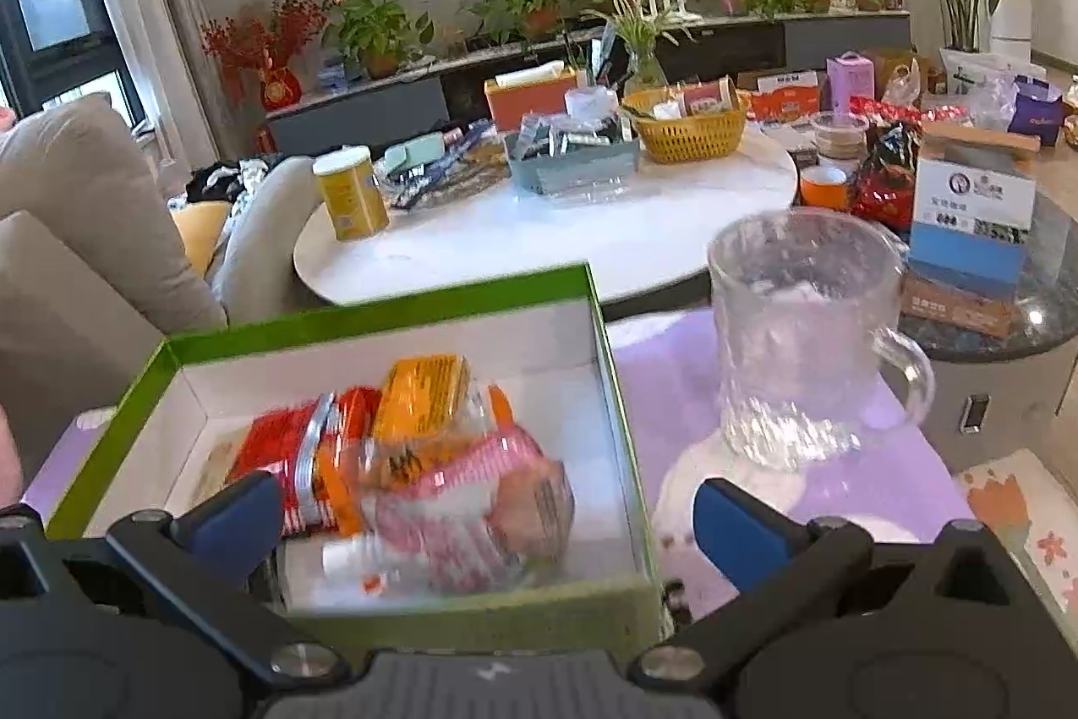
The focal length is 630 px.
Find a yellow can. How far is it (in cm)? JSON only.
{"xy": [357, 211], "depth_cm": 86.6}
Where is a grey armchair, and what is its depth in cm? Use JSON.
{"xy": [70, 272], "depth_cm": 46.0}
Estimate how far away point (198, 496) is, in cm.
33.4
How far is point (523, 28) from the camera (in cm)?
212.9
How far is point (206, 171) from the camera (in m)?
1.557
